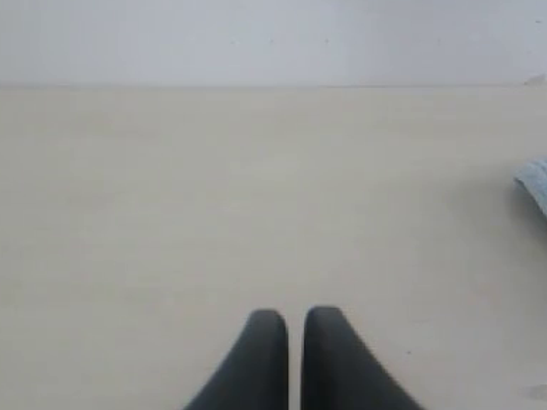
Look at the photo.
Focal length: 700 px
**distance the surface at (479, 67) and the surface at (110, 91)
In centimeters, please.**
about 35.8 cm

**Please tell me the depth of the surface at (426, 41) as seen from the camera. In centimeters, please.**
about 66.5 cm

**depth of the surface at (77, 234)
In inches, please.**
about 18.3 in

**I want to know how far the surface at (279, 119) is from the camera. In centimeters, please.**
about 62.1 cm

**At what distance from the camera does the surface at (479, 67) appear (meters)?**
about 0.684 m

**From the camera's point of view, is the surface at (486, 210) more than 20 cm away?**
yes

